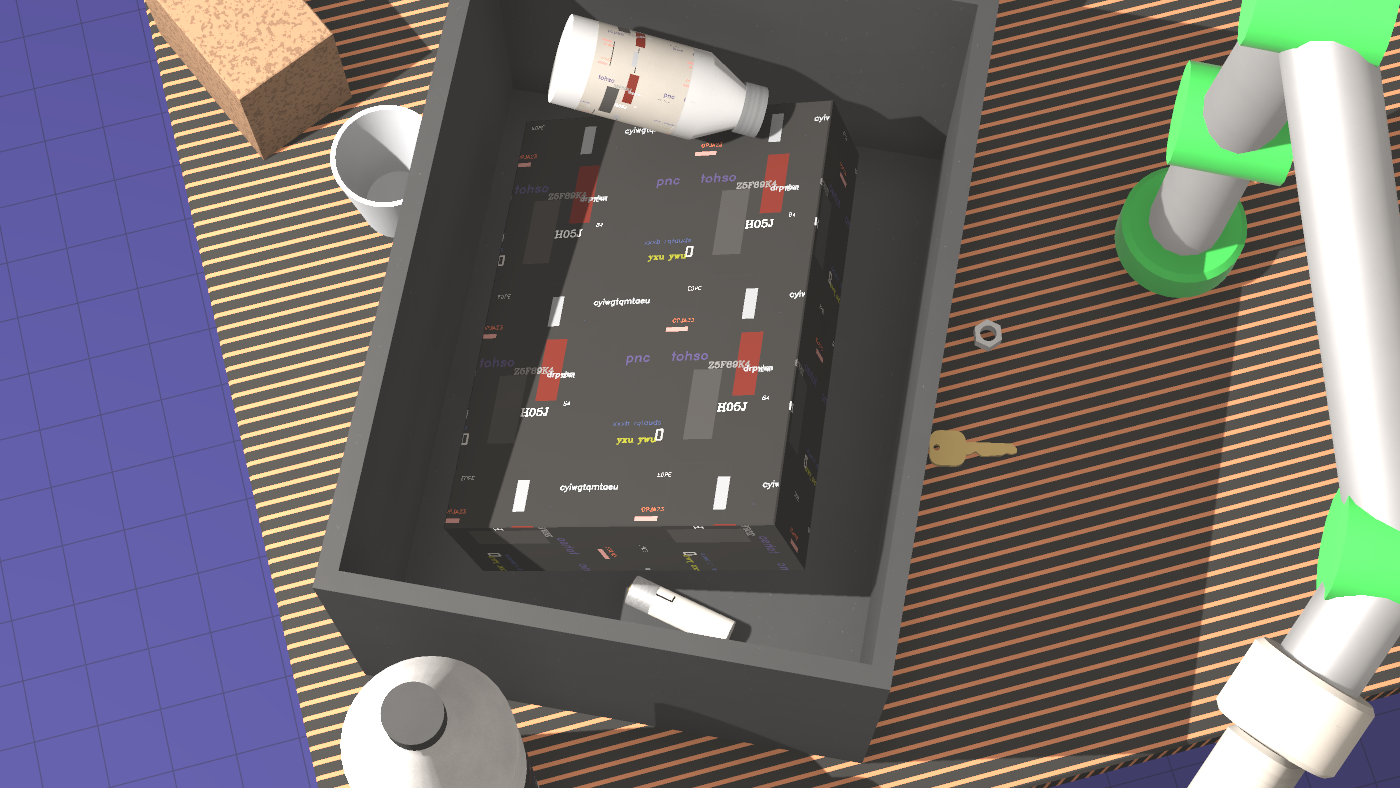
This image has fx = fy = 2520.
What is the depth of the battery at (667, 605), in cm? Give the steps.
Actual size ≈ 6.7 cm
Edge pixels: (629, 588), (730, 635)
Apparent size = √((730 - 629)² + (635 - 588)²) = 111 px
Depth = focal length · actual size / apparent size = 2520 · 6.7 / 111 = 152.1 cm
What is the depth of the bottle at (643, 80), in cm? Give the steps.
Actual size ≈ 12.5 cm
Edge pixels: (556, 57), (764, 113)
Apparent size = √((764 - 556)² + (113 - 57)²) = 215 px
Depth = focal length · actual size / apparent size = 2520 · 12.5 / 215 = 146.5 cm
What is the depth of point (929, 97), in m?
1.517
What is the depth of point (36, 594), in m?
2.377
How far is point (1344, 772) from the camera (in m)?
2.329
